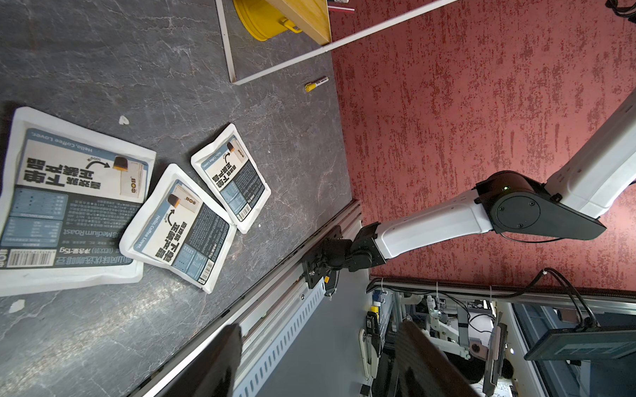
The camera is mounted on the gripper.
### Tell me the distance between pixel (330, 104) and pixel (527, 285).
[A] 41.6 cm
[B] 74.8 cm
B

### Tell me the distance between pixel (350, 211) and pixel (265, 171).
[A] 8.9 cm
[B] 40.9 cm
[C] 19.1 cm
B

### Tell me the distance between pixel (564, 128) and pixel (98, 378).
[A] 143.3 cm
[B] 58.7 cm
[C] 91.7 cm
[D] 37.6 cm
C

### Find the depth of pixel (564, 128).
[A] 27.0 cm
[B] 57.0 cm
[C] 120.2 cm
B

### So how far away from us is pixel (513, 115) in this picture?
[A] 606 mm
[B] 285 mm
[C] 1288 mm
A

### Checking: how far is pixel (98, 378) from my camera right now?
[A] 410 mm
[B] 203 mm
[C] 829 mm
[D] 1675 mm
B

